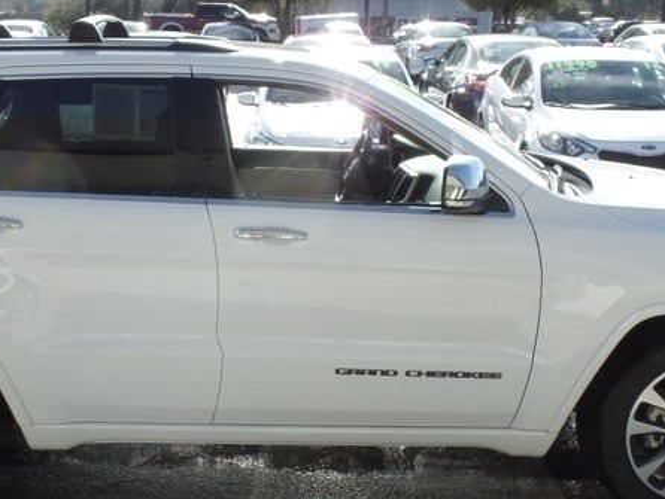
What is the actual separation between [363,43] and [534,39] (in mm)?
4281

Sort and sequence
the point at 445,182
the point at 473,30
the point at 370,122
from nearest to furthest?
the point at 445,182 → the point at 370,122 → the point at 473,30

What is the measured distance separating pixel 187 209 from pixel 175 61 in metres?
0.61

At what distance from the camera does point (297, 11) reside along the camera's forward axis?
42.2m

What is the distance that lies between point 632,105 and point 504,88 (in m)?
2.07

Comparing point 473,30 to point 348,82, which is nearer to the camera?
point 348,82

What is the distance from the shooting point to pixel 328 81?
4294mm

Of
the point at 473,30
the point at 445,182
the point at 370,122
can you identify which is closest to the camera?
the point at 445,182

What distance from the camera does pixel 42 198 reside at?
4106 millimetres

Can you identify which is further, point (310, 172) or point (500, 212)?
point (310, 172)

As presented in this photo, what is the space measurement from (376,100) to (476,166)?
1.67 ft

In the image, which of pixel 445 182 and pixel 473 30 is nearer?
pixel 445 182

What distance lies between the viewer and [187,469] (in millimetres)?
4971

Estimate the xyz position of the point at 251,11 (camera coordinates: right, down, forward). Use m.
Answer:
(-3.00, -8.65, 41.18)

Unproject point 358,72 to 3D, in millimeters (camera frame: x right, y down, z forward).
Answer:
(95, -686, 4428)

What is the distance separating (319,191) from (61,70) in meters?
1.44

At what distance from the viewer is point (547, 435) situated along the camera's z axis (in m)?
4.39

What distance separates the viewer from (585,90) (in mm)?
11789

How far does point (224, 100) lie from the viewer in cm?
433

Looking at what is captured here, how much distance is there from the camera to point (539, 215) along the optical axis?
167 inches

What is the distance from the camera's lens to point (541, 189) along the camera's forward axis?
4.30 metres

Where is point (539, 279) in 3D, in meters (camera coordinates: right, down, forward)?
(0.75, 0.11, 4.20)

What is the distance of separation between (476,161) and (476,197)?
0.46 ft
